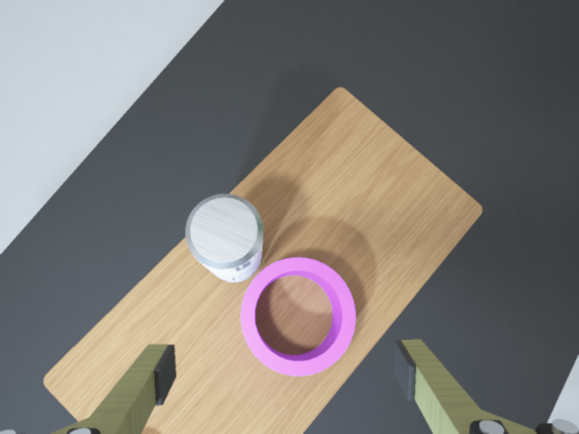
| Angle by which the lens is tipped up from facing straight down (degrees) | 14 |
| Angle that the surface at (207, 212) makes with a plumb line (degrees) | 90 |
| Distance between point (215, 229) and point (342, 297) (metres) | 0.14 |
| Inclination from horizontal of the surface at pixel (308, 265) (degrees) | 0 |
